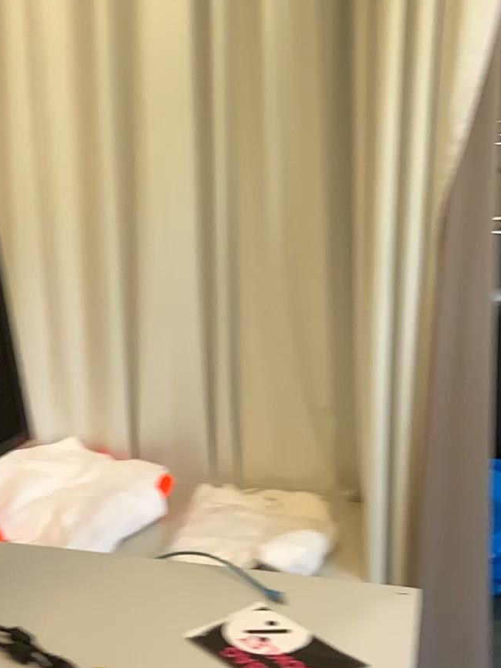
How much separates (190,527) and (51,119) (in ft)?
2.51

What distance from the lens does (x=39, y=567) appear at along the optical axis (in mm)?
1978

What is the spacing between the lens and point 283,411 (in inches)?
91.5

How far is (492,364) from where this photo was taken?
407cm

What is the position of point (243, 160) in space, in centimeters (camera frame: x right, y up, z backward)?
(-1, 30, -213)

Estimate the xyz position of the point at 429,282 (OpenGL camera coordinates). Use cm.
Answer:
(28, 8, -193)

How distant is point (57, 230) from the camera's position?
7.45ft

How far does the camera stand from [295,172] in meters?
2.13

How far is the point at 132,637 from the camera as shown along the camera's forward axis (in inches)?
69.8

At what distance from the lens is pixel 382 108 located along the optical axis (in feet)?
6.22

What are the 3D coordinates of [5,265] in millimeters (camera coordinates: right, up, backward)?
(-464, 129, -2317)

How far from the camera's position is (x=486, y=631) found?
3281mm

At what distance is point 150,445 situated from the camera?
2400 mm
